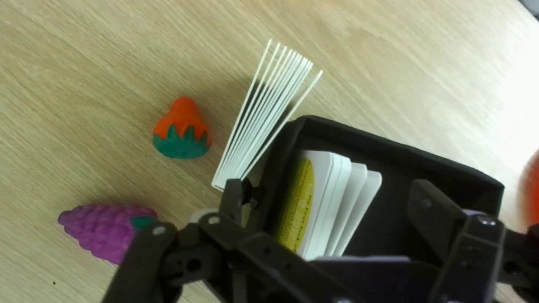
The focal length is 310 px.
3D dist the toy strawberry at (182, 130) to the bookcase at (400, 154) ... 16.6 cm
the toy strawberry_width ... 4.1 cm
